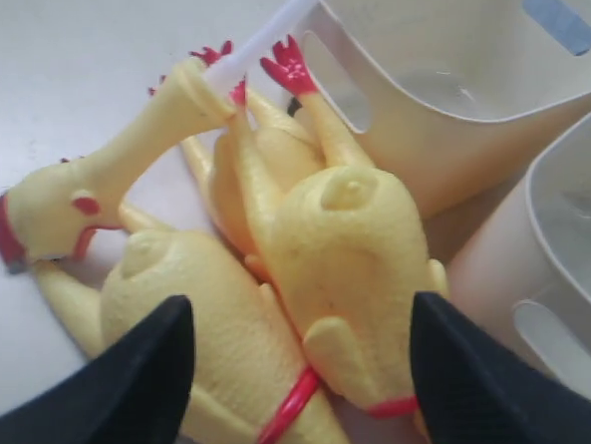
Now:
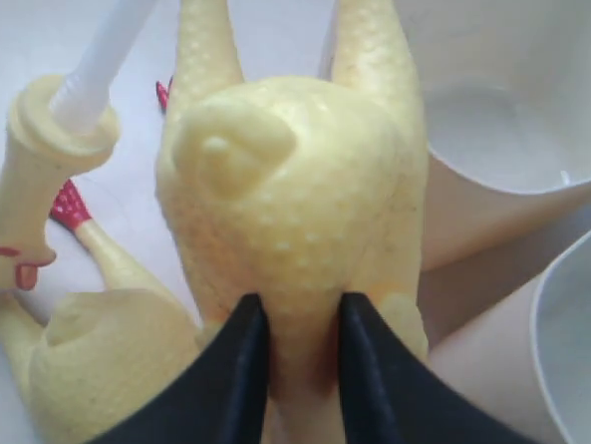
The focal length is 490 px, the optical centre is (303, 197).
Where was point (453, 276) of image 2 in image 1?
[445, 221]
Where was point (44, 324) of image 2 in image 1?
[95, 283]
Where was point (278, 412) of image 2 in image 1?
moved
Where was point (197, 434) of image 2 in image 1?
on the gripper
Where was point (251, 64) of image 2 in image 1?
hidden
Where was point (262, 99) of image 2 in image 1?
moved
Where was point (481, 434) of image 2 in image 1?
on the gripper
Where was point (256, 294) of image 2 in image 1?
moved
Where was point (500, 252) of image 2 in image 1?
[480, 199]
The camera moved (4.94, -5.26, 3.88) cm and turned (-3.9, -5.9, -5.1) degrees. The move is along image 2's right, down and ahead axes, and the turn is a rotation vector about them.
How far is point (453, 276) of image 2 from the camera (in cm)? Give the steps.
Match in image 1: (445, 221)
Lens distortion: small
Without the rotation = (445, 221) rotated by (3.9, 5.9, 5.1) degrees = (500, 203)
Disparity in y = 203 - 276 = -73 px
Pixels from centre = 203 - 197 = 6 px
Depth = (focal length * move down - pixels from centre * move ahead) / disparity = (490 * (-5.26) - 6 * 3.88) / (-73) = (-2577.4 - 23.28) / (-73) = -2600.68 / (-73) = 35.6 cm
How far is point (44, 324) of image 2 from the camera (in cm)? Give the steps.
Match in image 1: (95, 283)
Lens distortion: small
Without the rotation = (95, 283) rotated by (3.9, 5.9, 5.1) degrees = (149, 231)
Disparity in x = 149 - 44 = 105 px
Pixels from centre = 149 - 303 = -154 px
Depth = (focal length * move right - pixels from centre * move ahead) / disparity = (490 * 4.94 - (-154) * 3.88) / 105 = (2420.6 - (-597.52)) / 105 = 3018.12 / 105 = 28.7 cm
